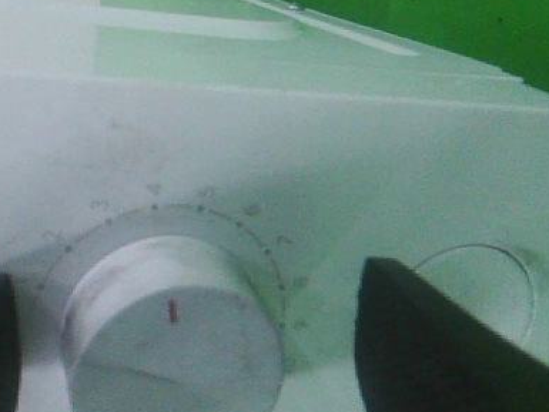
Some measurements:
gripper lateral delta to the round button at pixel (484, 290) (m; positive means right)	+0.064
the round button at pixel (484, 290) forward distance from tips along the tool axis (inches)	0.9
